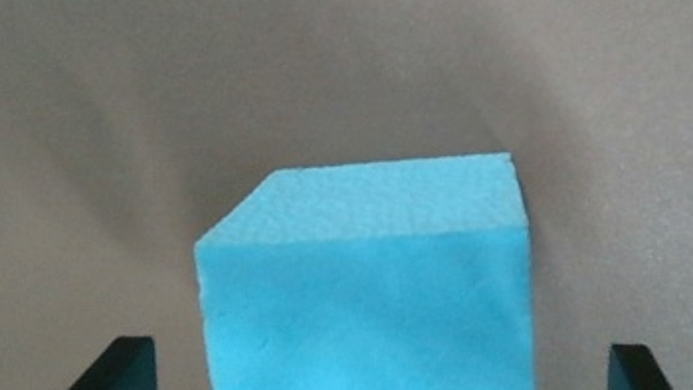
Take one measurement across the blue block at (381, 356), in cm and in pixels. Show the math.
Physical span: about 5.7 cm
Opposite edges: (211, 367), (531, 347)
Span in the image = sqrt((531 - 211)^2 + (367 - 347)^2) = 321 px
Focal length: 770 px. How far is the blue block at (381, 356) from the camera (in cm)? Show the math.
Distance from the camera = focal length * physical span / span in the image = 770 * 5.7 / 321 = 13.7 cm
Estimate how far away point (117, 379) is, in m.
0.134
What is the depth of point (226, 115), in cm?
19.0
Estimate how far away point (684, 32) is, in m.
0.182
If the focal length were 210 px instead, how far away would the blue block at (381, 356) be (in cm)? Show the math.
Distance from the camera = focal length * physical span / span in the image = 210 * 5.7 / 321 = 3.7 cm
